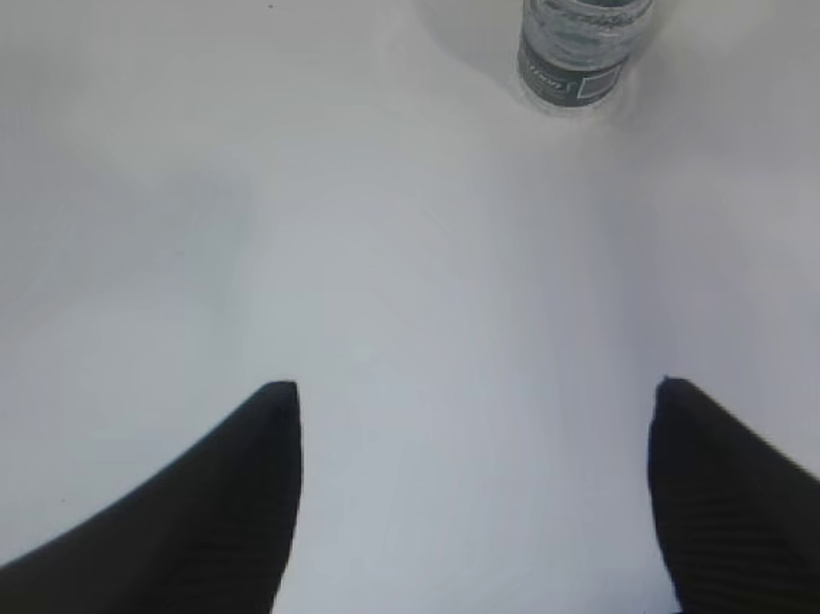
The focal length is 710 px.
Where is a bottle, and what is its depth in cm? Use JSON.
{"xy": [587, 12], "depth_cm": 30.7}
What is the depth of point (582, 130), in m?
0.428
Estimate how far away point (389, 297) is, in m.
0.419
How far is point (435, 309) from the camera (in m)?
0.417
